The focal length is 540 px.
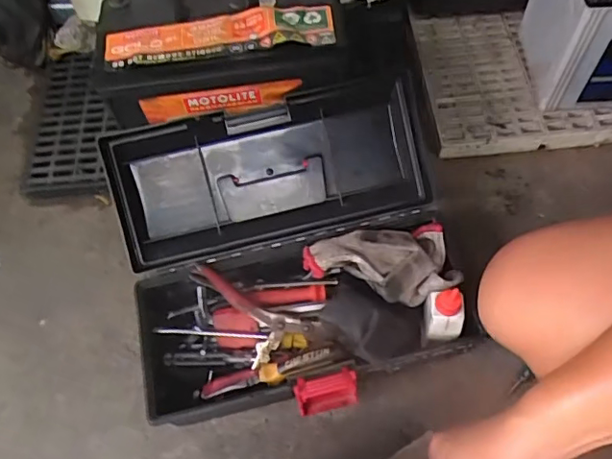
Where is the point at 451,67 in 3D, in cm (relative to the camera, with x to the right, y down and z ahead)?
(22.3, -24.9, 82.7)

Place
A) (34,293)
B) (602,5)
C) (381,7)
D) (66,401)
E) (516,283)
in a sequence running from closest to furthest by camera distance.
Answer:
(516,283)
(602,5)
(66,401)
(34,293)
(381,7)

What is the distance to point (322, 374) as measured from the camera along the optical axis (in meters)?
0.571

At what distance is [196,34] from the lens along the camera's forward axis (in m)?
0.646

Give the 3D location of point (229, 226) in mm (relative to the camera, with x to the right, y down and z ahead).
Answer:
(-98, -4, 684)

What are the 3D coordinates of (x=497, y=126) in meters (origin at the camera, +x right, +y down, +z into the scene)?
(0.278, -0.150, 0.781)

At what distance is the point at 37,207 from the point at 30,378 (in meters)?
0.265

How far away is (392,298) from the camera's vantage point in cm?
58.6

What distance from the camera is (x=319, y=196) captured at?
69.3 cm

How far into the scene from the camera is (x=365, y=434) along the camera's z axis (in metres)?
0.636

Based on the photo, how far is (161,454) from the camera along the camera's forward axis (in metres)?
0.633

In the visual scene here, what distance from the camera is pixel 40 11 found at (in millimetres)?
948

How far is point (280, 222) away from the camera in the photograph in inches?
26.81

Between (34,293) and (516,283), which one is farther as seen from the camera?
(34,293)

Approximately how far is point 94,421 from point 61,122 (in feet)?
1.601

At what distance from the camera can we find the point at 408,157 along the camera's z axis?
0.704 metres

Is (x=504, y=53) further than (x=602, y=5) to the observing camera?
Yes

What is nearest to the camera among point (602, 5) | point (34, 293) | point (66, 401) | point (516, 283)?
point (516, 283)

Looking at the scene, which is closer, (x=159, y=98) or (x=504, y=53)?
(x=159, y=98)

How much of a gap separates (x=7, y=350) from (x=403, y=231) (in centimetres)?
53.3

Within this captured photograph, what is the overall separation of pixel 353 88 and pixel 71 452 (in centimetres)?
55.4

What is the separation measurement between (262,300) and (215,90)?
26.2 cm

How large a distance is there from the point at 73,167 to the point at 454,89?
58.9 centimetres
